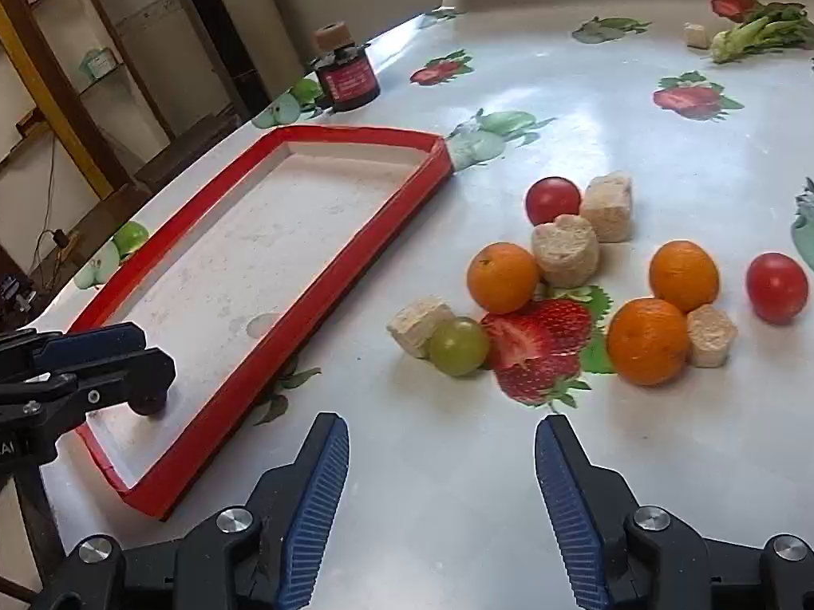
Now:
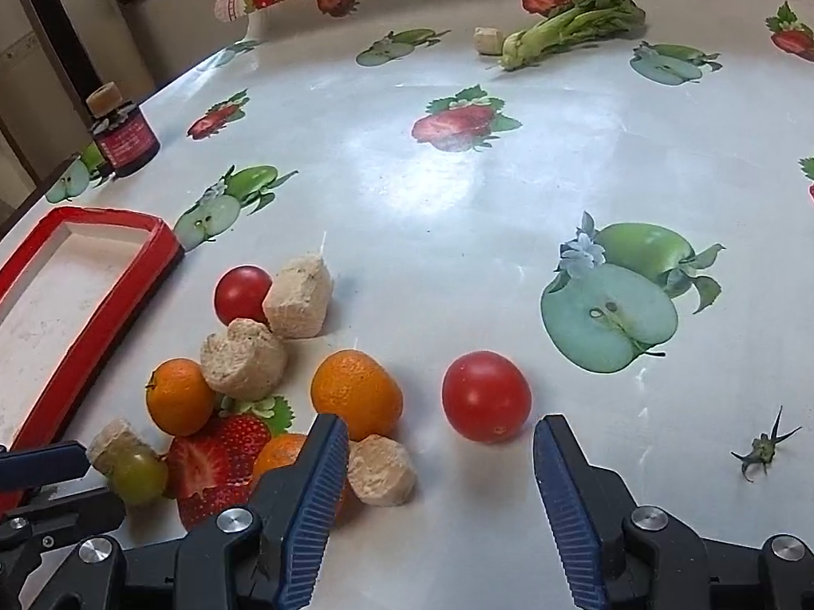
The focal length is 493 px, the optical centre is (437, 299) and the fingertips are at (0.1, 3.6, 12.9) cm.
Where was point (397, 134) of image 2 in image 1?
[639, 100]
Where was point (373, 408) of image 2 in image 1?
[708, 283]
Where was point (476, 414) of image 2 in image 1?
[779, 294]
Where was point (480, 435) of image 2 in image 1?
[774, 315]
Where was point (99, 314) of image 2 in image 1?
[383, 211]
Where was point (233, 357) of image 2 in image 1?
[570, 242]
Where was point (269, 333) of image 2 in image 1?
[593, 229]
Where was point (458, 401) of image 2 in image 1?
[763, 286]
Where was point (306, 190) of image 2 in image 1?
[568, 134]
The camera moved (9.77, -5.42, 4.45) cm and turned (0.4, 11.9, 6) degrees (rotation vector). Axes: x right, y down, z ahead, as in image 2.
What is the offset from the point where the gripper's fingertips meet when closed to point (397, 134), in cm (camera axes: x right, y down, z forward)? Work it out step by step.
Same point in image 1: (639, 100)
Lens distortion: too large to triangulate
Depth by eye ≈ 33.1 cm
Right of the camera ≈ -2.9 cm
Down from the camera ≈ -11.6 cm
Offset = (right, down, depth) - fingertips = (-2.9, -11.6, 33.1) - (0.1, 3.6, 12.9) = (-3.0, -15.2, 20.2) cm
Between the fingers? no
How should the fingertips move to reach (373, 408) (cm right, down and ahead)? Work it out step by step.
Same point in image 1: (708, 283)
Lens distortion: too large to triangulate
Depth by eye ≈ 16.9 cm
Right of the camera = (x - centre x) · depth / focal length = (373 - 437) · 16.9 / 493 = -2.2 cm
Down from the camera = (y - centre y) · depth / focal length = (408 - 299) · 16.9 / 493 = 3.7 cm
Offset = (right, down, depth) - fingertips = (-2.2, 3.7, 16.9) - (0.1, 3.6, 12.9) = (-2.3, 0.1, 4.0) cm
Between the fingers? no
